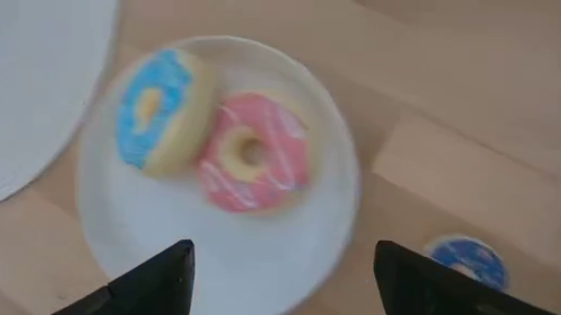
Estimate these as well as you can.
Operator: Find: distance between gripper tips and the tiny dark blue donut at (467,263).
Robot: roughly 147mm
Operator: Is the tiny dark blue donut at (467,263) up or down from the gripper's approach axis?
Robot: down
